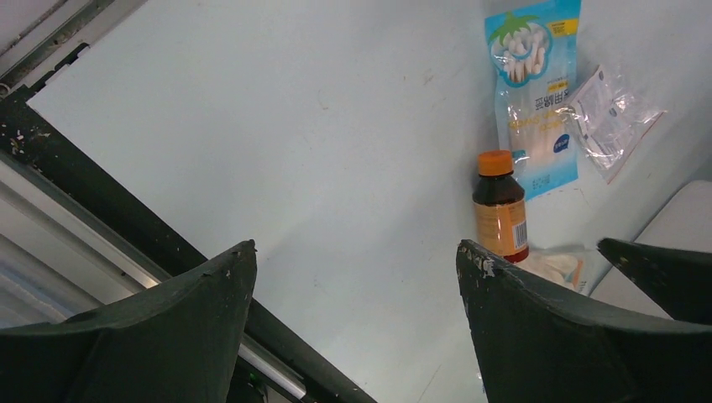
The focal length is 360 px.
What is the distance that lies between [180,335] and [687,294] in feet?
1.018

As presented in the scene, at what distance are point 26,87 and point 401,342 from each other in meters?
0.366

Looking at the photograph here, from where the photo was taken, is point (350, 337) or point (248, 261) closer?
point (248, 261)

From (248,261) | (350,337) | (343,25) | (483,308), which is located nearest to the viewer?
(483,308)

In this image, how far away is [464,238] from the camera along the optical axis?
1.166 ft

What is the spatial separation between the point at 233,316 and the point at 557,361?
96mm

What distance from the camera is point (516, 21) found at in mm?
303

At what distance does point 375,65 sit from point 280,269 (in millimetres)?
189

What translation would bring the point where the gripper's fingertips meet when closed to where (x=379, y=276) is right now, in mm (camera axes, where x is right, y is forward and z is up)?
(22, 191, -51)

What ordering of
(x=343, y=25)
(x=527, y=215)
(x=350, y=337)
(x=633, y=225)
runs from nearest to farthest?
(x=343, y=25) < (x=350, y=337) < (x=527, y=215) < (x=633, y=225)

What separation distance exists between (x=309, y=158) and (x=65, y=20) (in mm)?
192

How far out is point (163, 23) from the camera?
9.79 inches

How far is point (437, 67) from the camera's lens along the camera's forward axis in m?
0.308

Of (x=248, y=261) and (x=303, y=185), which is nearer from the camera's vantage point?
(x=248, y=261)

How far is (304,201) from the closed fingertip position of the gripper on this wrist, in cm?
16.2

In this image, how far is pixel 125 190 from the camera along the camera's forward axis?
0.269 metres

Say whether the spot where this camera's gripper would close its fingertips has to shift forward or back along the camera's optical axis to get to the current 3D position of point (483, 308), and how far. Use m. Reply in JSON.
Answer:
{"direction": "back", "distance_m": 0.032}

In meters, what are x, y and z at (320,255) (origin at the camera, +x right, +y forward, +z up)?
(-0.034, 0.319, -0.047)

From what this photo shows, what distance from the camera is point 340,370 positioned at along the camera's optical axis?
1.162 feet

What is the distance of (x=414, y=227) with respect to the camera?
0.338 metres

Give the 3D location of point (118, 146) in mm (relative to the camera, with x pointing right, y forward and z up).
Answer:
(-173, 258, 40)

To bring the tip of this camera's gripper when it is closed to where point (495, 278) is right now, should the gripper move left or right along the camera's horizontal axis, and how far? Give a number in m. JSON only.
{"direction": "right", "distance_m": 0.042}

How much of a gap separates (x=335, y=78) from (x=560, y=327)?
0.838 ft

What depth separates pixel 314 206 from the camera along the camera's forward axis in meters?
0.307

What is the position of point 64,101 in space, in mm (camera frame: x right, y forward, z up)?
(-201, 244, 69)

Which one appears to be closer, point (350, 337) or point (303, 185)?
point (303, 185)

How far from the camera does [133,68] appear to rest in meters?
0.250
